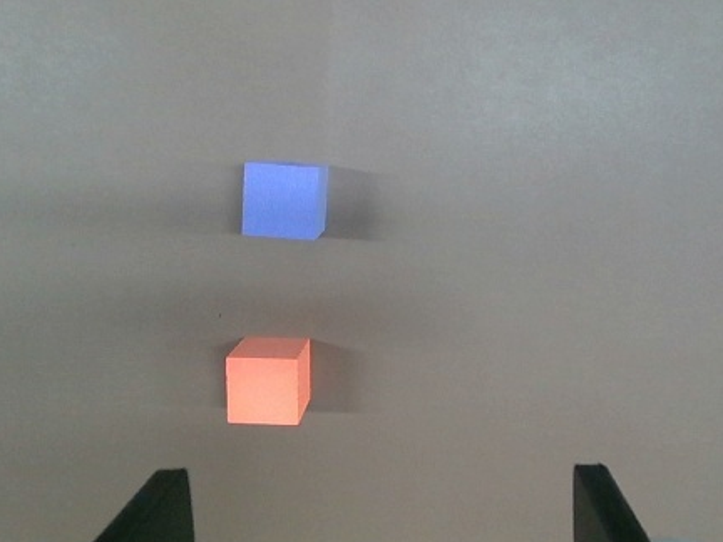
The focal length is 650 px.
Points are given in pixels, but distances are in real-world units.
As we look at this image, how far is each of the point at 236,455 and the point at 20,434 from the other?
0.699 ft

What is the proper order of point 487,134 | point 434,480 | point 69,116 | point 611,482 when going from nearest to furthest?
point 611,482 < point 487,134 < point 69,116 < point 434,480

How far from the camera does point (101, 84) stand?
588 mm

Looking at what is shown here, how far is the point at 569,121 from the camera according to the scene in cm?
55.0

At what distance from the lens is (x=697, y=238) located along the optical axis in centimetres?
56.0

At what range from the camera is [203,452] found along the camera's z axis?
659 mm

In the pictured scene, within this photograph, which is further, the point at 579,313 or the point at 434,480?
the point at 434,480

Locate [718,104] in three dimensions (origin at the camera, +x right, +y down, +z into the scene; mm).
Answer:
(313, -146, 532)

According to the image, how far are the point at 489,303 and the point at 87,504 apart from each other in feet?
1.474

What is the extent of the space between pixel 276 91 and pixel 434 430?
34.9 cm

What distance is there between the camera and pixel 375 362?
0.619 m

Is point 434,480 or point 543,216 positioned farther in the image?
point 434,480

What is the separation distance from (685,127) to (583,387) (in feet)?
0.840

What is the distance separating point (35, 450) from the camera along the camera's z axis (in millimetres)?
677

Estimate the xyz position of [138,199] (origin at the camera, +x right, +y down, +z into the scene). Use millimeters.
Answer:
(-201, -65, 608)

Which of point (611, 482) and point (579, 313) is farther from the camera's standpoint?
point (579, 313)

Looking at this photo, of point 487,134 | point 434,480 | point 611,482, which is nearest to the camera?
point 611,482

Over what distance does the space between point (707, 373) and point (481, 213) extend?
10.45 inches

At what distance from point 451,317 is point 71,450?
1.304 ft

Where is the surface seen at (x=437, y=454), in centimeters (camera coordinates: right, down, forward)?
(7.5, 17.8, 63.4)

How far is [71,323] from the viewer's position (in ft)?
2.108

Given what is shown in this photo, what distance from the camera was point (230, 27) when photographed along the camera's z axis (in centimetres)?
56.4

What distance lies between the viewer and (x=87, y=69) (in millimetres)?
586
